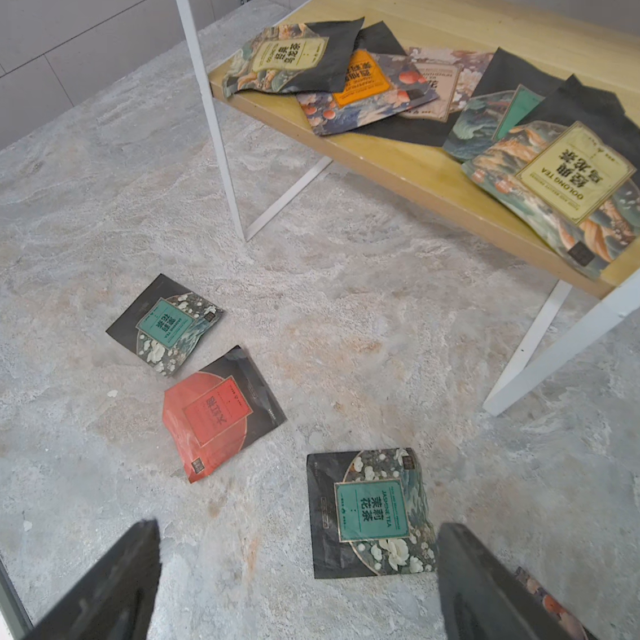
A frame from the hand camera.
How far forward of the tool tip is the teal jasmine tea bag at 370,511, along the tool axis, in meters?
0.131 m
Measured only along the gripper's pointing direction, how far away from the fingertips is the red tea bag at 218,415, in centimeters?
19.3 cm
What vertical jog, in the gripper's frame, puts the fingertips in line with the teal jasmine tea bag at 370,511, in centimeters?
down by 15.5 cm
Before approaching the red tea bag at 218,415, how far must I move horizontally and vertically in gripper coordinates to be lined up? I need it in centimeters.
left by 6.8 cm, down by 12.3 cm
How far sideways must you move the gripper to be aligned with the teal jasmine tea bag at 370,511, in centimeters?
right by 5.3 cm
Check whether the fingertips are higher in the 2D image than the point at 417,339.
no
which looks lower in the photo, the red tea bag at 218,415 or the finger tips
the finger tips
